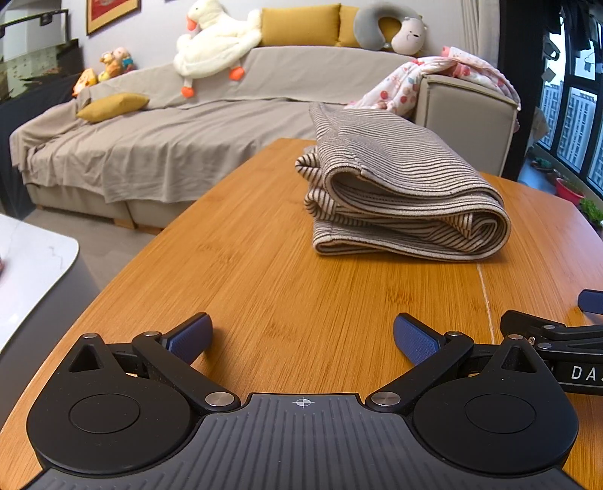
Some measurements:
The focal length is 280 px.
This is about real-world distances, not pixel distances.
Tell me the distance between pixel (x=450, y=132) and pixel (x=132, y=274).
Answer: 686 mm
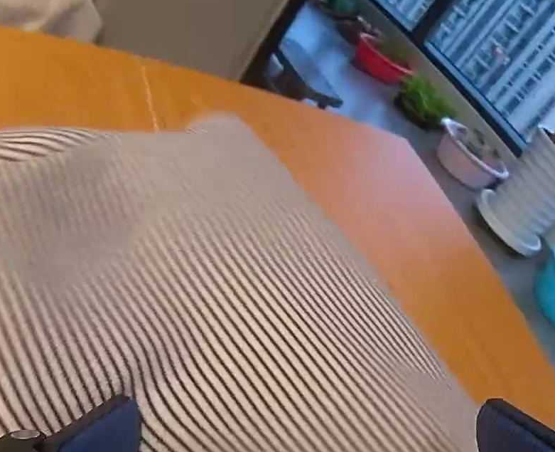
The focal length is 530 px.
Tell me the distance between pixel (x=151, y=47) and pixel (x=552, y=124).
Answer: 2215 mm
